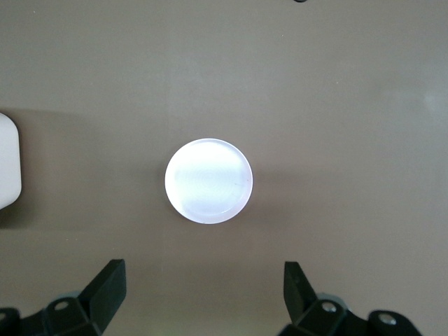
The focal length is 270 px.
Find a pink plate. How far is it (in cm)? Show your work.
Location: (208, 179)
Edges: (164, 181), (253, 181)
Apparent span = 253 - 164 = 89 px
Physical span ≈ 18.7 cm
Distance = focal length × physical span / apparent span = 270 × 18.7 / 89 = 56.7 cm
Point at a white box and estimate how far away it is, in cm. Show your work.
Location: (8, 161)
Edges: (11, 119), (11, 204)
Apparent span = 204 - 119 = 85 px
Physical span ≈ 17.0 cm
Distance = focal length × physical span / apparent span = 270 × 17.0 / 85 = 54.0 cm
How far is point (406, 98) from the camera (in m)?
0.577
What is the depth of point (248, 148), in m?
0.582
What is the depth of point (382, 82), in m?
0.569
